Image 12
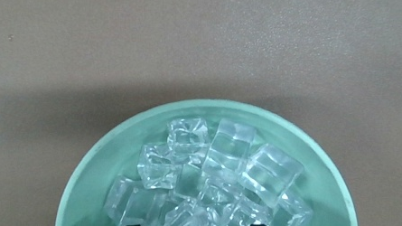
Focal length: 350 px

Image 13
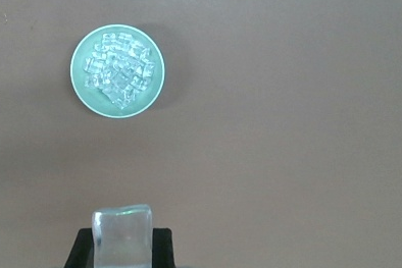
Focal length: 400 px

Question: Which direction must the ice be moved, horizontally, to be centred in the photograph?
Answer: Right.

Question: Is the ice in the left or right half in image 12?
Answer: Right.

